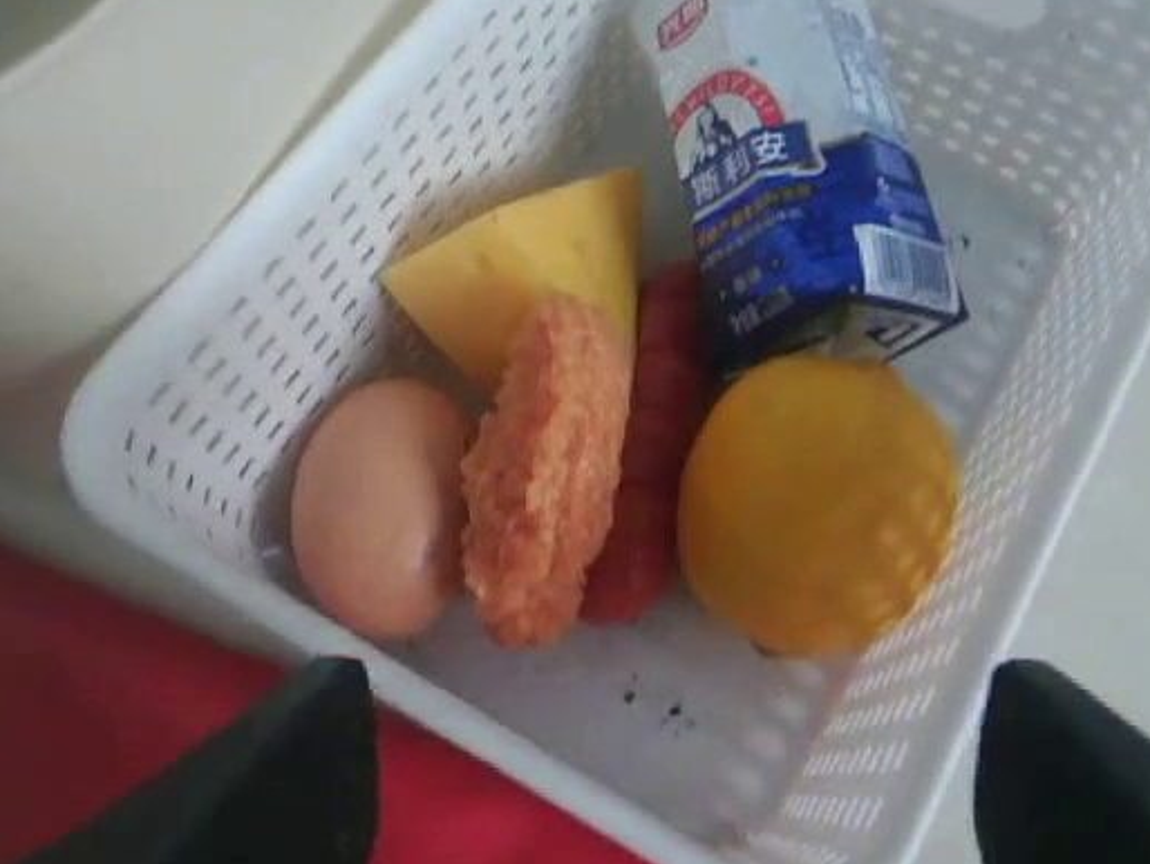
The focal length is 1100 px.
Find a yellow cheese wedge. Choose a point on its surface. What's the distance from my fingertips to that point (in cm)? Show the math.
Where the fingertips would meet: pixel (687, 740), depth ~ 12.0 cm
Yellow cheese wedge: pixel (571, 238), depth ~ 23.7 cm
Ahead = object depth - fingertip depth = 23.7 - 12.0 = 11.7 cm
Right of the fingertips ~ -2.3 cm
Down from the fingertips ~ -7.5 cm
Distance = sqrt(ahead**2 + right**2 + down**2) = sqrt(11.7**2 + (-2.3)**2 + (-7.5)**2) = 14.1 cm
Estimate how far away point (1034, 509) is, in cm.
18.7
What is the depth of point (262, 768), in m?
0.091
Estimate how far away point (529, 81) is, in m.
0.251
